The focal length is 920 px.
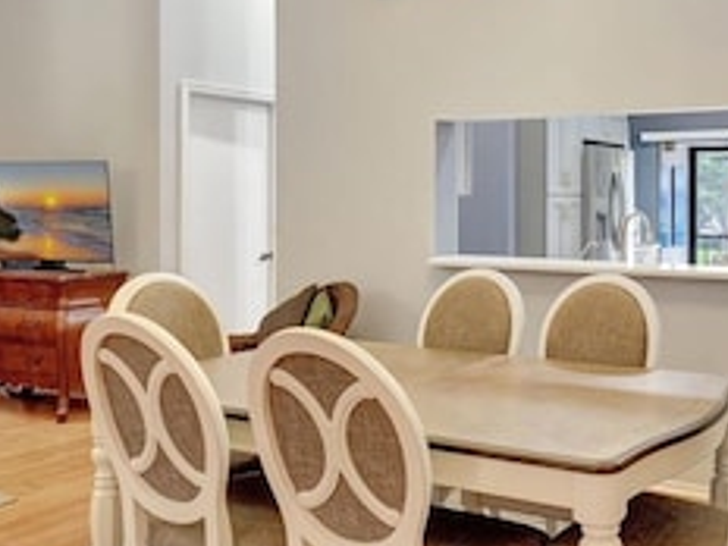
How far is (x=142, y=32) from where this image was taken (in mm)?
5809

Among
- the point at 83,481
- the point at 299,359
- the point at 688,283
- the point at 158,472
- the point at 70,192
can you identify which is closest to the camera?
the point at 299,359

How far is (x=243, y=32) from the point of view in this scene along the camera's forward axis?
6275 millimetres

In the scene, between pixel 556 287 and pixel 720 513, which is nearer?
pixel 720 513

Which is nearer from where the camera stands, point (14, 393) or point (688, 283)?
point (688, 283)

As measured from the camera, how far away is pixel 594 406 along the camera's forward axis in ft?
7.10

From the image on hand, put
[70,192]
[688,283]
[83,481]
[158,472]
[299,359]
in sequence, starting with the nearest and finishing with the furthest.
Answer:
[299,359]
[158,472]
[688,283]
[83,481]
[70,192]

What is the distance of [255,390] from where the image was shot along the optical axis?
1.94 metres

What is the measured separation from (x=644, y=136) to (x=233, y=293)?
3.42 m

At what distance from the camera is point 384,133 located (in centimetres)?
462

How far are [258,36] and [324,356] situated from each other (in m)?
4.98

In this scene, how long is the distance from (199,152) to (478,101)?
2304 mm

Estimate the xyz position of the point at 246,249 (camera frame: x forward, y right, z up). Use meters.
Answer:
(6.45, -0.73, 0.17)

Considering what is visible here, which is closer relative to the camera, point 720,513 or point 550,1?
point 720,513

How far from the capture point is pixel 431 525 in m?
2.23

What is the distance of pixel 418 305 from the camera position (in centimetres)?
453

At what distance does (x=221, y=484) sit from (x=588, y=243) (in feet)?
17.5

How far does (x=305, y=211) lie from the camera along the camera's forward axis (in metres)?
4.95

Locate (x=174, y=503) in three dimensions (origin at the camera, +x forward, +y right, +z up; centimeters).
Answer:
(231, -41, -53)

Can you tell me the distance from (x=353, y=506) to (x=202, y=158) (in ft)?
14.4

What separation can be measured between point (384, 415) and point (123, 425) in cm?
84

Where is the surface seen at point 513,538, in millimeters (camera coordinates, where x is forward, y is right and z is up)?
(2133, 354, -615)

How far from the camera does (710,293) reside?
3614 mm
